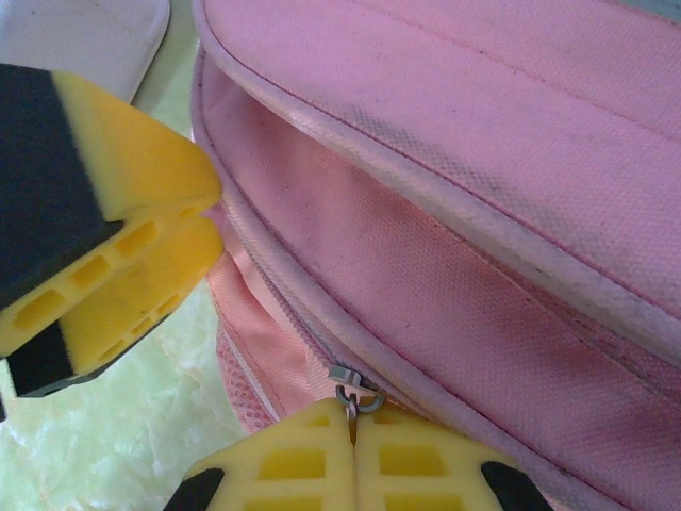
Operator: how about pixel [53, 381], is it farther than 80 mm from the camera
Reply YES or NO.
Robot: YES.
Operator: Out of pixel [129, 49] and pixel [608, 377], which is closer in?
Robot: Pixel [608, 377].
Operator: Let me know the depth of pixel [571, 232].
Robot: ~63 mm.
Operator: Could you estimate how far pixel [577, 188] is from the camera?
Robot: ~66 mm.
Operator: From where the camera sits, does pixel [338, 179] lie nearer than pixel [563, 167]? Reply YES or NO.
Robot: NO.
